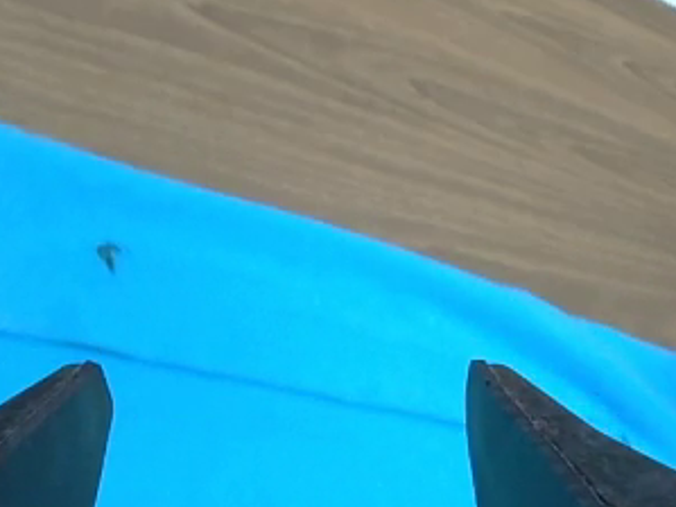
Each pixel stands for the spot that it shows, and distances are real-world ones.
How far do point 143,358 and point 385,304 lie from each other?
118 millimetres

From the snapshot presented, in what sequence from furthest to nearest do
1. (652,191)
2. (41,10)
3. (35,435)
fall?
(652,191) > (41,10) > (35,435)

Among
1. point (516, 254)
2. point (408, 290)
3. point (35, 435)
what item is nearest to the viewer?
point (35, 435)

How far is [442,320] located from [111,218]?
16.3cm

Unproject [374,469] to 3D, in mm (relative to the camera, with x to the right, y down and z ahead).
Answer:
(16, 95, 385)

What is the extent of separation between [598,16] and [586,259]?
16.9cm

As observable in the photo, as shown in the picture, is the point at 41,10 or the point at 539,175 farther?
the point at 539,175

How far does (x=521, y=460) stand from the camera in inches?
4.40

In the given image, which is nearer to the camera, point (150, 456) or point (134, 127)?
point (150, 456)

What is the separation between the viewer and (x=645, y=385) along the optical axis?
47.5cm

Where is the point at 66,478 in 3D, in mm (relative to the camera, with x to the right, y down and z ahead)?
(-40, 33, 127)

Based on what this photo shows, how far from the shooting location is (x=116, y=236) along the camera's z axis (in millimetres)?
354

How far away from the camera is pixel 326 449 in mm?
376

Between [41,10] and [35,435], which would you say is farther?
[41,10]

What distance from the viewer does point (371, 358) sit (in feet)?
1.309

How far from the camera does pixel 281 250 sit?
0.390 metres

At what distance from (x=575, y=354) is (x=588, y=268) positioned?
2.43 inches

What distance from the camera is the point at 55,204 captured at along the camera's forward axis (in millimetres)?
344

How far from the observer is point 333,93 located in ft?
1.435

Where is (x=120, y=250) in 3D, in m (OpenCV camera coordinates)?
(-0.087, -0.001, 0.353)

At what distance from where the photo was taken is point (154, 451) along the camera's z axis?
33.8 cm

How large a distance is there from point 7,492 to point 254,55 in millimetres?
339

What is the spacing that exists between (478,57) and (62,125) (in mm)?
241
